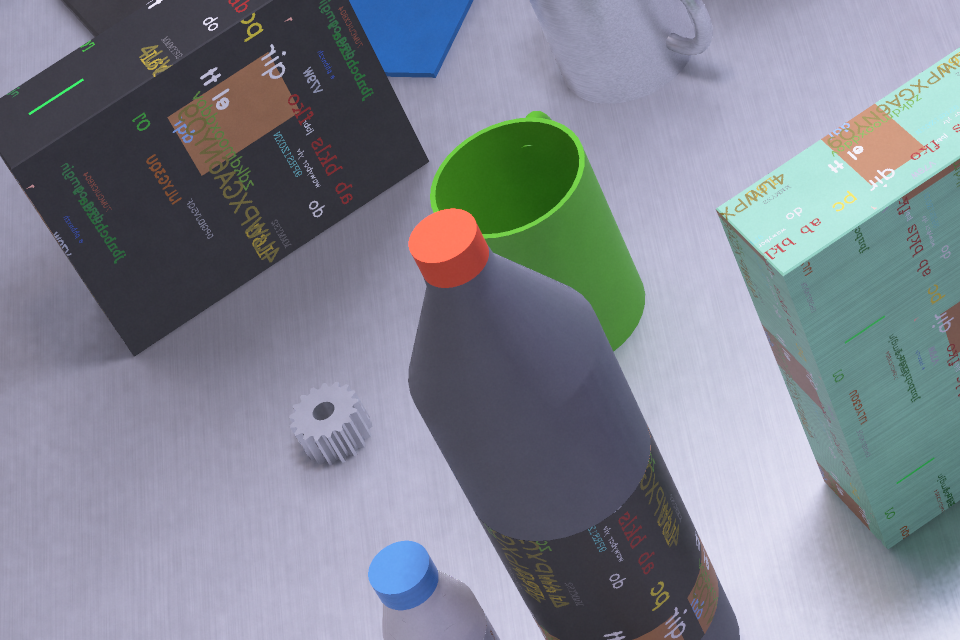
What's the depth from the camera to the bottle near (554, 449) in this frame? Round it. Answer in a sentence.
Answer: It's about 117 centimeters away.
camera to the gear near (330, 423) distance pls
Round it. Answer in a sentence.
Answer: The camera is 149 centimeters from the gear near (330, 423).
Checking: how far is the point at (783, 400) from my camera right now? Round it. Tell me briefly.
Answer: About 142 centimeters from the camera.
